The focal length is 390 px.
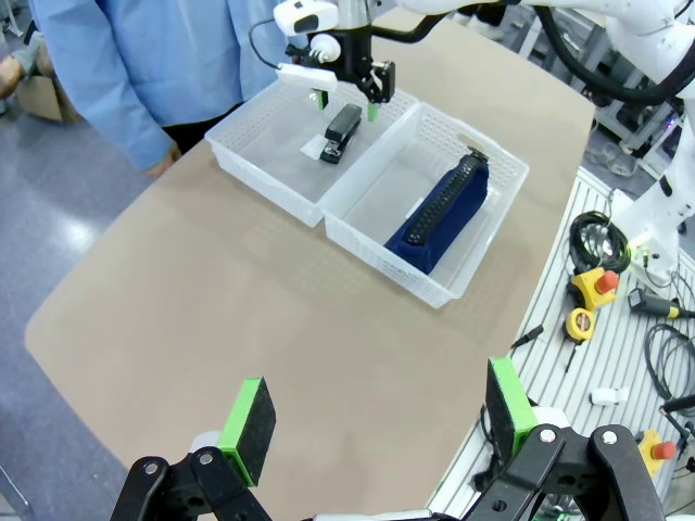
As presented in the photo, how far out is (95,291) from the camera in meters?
0.490

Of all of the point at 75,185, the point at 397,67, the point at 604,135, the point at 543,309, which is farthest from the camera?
the point at 604,135

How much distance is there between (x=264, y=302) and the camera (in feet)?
1.701

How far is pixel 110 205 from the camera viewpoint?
5.113ft

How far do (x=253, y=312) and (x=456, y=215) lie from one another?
0.323 m

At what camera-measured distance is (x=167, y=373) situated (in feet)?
1.510

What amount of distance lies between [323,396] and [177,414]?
18.7cm

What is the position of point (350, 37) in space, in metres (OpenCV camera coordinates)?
(0.001, -0.283, 0.429)

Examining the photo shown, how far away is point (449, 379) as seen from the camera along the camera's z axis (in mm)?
502

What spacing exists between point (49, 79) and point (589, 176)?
2.327m

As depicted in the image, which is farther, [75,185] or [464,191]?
[75,185]

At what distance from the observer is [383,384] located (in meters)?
0.490

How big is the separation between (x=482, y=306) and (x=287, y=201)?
32.0 centimetres

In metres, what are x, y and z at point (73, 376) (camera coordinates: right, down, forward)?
(-0.380, 0.149, 0.435)

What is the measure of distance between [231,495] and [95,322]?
1.669 feet

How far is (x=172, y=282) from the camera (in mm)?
513

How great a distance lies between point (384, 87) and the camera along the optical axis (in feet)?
1.703

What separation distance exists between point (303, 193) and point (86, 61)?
40.5 cm

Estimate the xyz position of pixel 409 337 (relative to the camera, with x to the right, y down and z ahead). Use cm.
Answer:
(8.1, 9.3, 52.2)

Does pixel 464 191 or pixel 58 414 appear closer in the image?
pixel 464 191

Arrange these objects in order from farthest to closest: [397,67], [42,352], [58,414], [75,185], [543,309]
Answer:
[75,185] → [58,414] → [397,67] → [543,309] → [42,352]

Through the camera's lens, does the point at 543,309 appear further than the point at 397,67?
No

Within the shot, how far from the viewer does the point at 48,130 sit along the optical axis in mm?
1720
